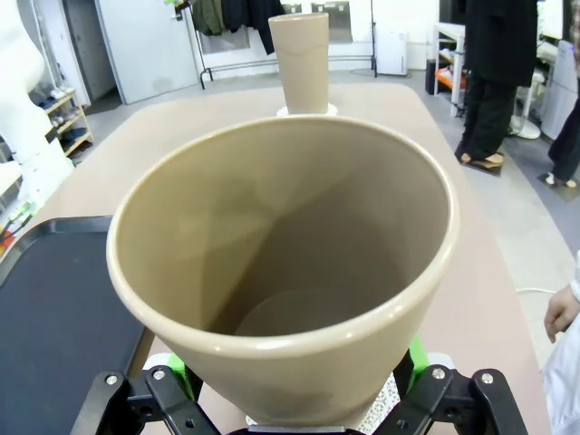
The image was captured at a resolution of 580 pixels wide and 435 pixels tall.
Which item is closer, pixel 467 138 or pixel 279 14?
pixel 467 138

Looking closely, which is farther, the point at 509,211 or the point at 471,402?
the point at 509,211

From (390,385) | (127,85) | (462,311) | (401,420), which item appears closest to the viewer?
(401,420)

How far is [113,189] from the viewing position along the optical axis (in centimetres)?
40.2

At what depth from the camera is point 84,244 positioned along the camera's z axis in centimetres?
31.8

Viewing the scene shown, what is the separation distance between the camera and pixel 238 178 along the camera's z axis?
0.402ft

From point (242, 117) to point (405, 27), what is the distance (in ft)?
11.342

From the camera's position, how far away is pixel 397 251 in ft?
0.374

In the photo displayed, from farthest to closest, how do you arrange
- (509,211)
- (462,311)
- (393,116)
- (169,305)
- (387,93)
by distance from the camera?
1. (509,211)
2. (387,93)
3. (393,116)
4. (462,311)
5. (169,305)

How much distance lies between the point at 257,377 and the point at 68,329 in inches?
10.31

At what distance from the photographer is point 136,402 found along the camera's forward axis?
0.086 metres

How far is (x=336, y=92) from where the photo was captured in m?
0.560

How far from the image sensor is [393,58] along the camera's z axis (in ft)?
10.242

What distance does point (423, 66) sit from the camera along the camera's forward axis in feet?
10.697

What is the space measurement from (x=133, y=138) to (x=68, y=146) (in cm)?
286.1

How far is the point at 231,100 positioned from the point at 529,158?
7.104ft

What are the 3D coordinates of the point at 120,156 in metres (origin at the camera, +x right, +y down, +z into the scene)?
(-0.283, -0.117, 0.482)

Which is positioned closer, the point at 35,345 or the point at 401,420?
the point at 401,420

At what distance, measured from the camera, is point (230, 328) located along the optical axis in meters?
0.146

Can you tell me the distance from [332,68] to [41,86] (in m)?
3.189

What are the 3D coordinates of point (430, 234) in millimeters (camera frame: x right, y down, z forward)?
(39, 2, 87)

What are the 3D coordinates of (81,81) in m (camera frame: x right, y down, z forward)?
(-2.932, -2.032, 3.574)

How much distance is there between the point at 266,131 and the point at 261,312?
8.5 centimetres
